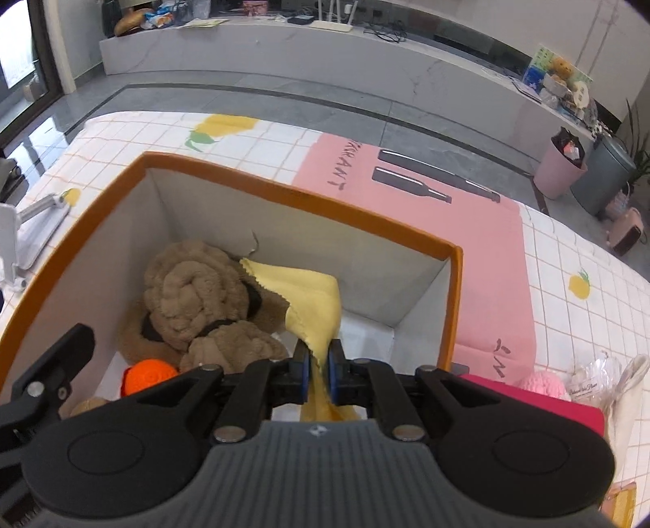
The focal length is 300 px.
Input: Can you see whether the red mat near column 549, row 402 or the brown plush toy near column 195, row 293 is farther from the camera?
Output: the brown plush toy
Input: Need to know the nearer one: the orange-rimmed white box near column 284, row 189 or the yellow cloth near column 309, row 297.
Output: the yellow cloth
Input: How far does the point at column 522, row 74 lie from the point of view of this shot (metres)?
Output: 1.069 m
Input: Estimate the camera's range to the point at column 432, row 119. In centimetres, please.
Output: 121.6 cm
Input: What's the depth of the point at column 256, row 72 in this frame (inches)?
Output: 51.1 in
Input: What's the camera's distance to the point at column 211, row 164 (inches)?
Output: 6.5 in
